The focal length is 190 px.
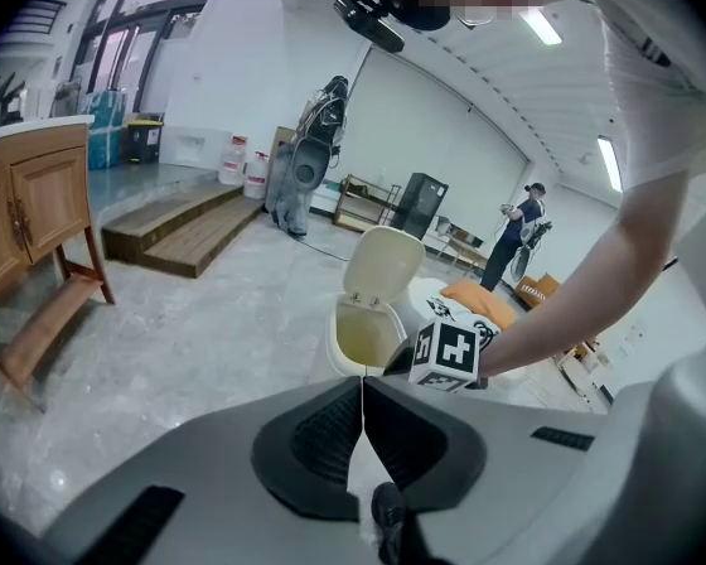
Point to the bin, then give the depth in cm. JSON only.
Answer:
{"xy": [363, 336], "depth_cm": 63.5}

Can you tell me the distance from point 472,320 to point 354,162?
2558 mm

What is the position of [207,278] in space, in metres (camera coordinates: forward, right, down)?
(0.945, -0.828, -0.029)

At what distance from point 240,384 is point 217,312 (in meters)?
0.387

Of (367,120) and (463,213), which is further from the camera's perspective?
(463,213)

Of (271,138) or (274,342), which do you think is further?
(271,138)

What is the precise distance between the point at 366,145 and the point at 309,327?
2642mm

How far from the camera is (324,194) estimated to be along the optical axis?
2.599 m

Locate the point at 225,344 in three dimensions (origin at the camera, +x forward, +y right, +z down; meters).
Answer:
(0.689, -0.532, 0.254)

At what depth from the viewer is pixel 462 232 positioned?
3.527 meters

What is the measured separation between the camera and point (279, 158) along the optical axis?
1743 millimetres

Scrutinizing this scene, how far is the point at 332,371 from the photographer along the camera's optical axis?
1.234 feet

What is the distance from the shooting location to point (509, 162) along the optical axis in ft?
8.675

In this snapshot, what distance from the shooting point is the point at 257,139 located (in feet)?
6.592

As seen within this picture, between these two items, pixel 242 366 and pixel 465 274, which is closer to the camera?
pixel 242 366

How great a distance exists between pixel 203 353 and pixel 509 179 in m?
4.916

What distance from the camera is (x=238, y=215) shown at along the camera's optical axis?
1.535m

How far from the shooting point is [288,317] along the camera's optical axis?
0.942m
